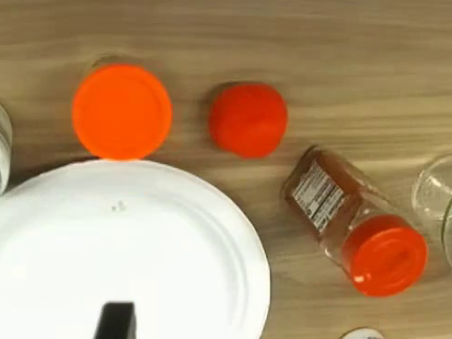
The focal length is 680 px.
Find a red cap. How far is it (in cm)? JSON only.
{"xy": [386, 251], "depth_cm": 35.3}
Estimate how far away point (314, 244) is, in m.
0.47
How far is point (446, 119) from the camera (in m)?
0.45
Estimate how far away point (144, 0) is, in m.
0.37
